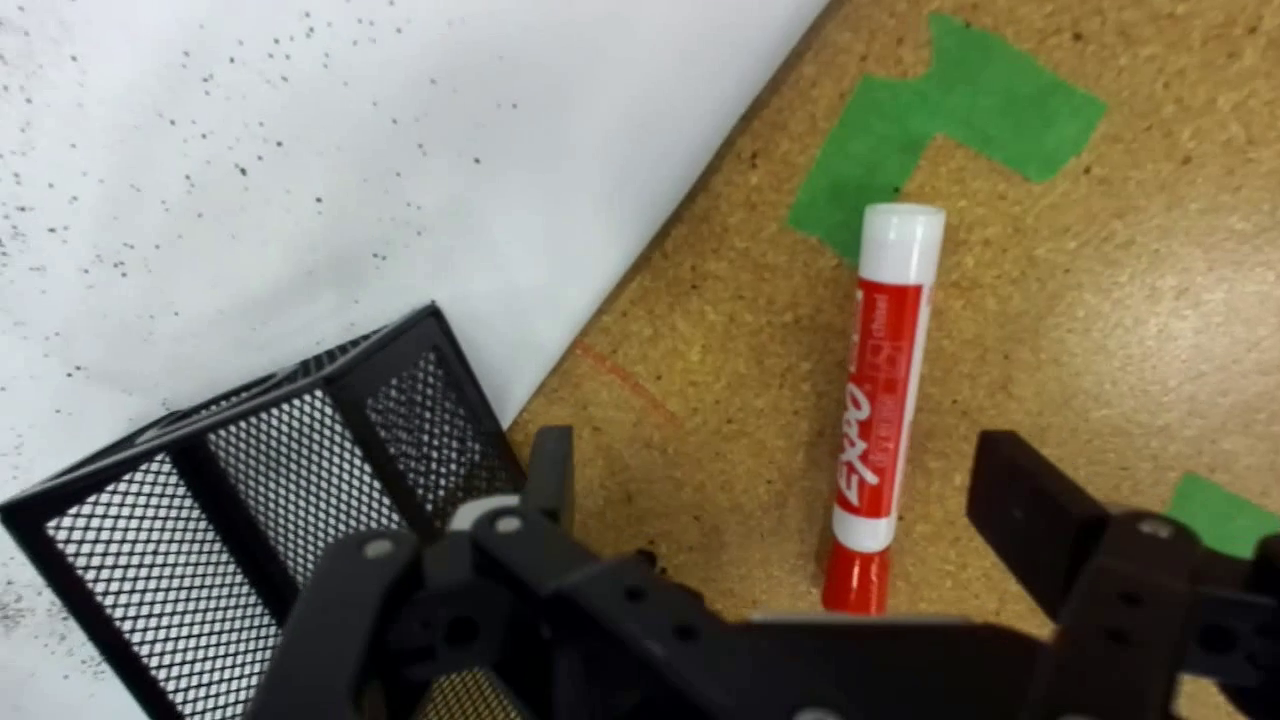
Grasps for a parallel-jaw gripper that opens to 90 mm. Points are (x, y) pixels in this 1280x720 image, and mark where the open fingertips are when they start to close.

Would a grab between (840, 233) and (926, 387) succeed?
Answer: No

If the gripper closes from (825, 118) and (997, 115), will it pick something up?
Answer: No

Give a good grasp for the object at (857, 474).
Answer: [[798, 417], [944, 425]]

